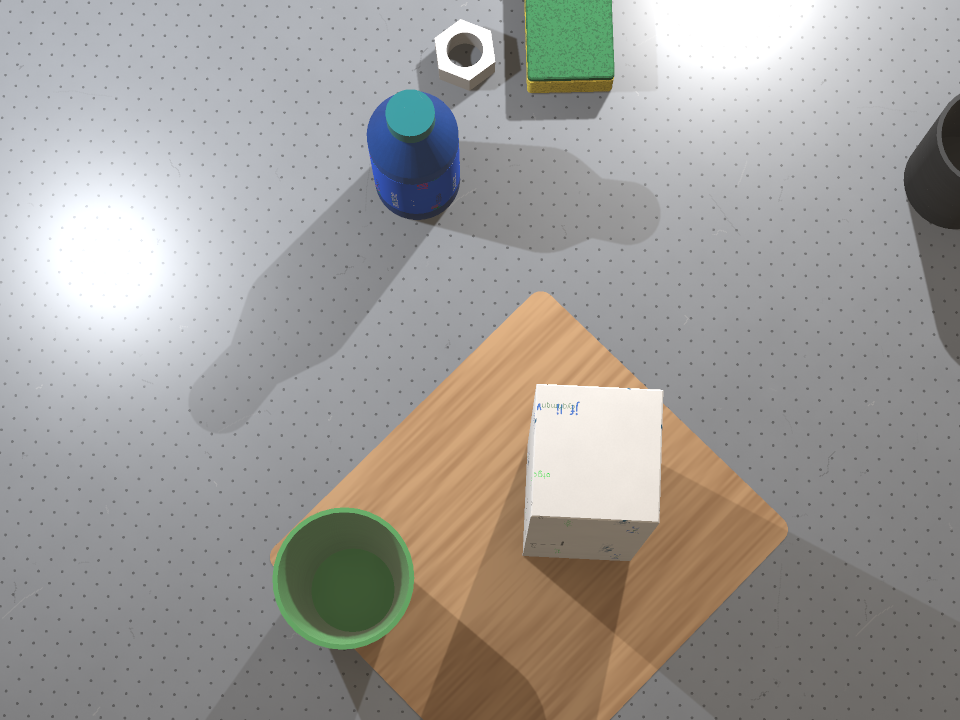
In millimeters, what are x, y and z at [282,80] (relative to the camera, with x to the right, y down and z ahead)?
(-135, -191, 1284)

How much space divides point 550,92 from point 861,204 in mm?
224

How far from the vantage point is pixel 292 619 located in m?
1.12

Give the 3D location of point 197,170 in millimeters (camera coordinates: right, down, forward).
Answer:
(-192, -128, 1271)

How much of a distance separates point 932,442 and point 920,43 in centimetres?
27.8

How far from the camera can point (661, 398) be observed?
102.8 centimetres

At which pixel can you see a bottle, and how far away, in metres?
[414,154], 1.158 metres

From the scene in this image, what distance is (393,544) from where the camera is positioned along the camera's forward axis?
1148mm

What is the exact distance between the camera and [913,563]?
1.22 m

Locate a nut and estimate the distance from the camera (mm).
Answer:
[465,36], 1276 mm

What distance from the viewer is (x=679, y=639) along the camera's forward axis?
3.953 ft

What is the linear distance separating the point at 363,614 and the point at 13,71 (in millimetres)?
444

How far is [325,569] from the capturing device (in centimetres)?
121.0

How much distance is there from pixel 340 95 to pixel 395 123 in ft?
0.51

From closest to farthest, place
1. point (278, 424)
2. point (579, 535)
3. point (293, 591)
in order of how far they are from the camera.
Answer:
point (579, 535) → point (293, 591) → point (278, 424)

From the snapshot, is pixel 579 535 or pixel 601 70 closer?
pixel 579 535

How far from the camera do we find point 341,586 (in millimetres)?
1208

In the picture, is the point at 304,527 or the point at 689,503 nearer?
the point at 304,527

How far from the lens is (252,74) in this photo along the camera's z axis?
4.215ft
